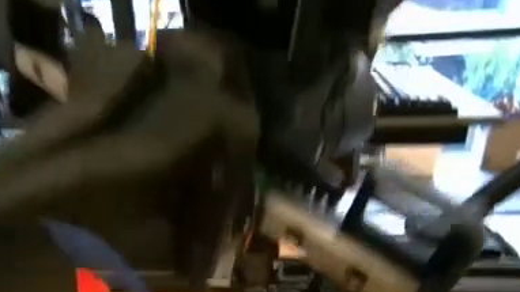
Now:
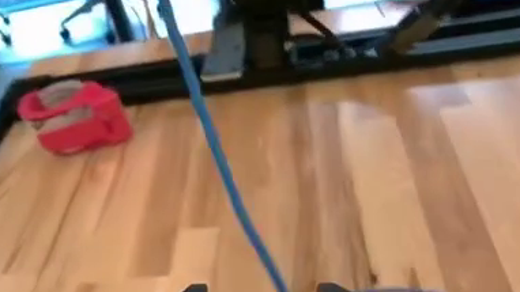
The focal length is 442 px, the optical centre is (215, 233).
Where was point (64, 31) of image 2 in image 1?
hidden
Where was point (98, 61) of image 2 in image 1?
hidden
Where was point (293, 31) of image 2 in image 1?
[282, 254]
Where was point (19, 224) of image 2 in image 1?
out of view
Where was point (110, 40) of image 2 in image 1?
hidden
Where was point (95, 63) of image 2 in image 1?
hidden
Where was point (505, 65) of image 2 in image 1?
out of view
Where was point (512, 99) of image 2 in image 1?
out of view
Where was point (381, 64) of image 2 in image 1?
out of view
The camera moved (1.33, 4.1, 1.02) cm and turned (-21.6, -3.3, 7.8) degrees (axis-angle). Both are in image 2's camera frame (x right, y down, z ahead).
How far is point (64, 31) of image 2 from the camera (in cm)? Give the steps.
Match in image 1: hidden, so can't triangulate
Depth by eye: about 292.1 cm
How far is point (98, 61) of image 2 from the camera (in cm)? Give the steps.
Match in image 1: hidden, so can't triangulate
Depth by eye: about 68.3 cm
